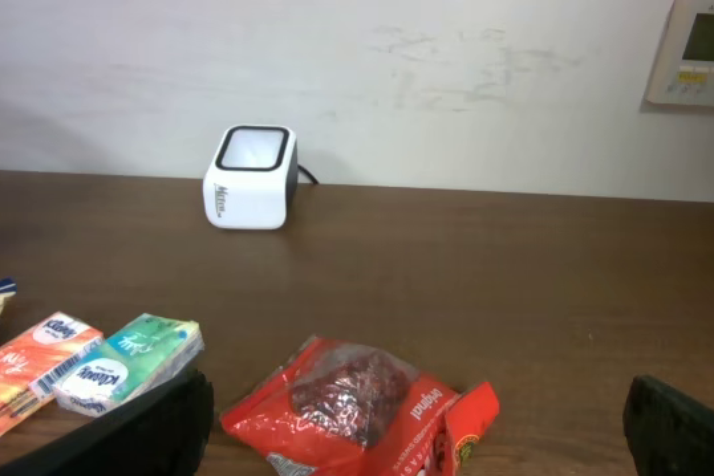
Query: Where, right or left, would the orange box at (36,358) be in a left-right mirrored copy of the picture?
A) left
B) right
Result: B
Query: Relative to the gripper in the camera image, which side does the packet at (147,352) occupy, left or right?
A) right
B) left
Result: B
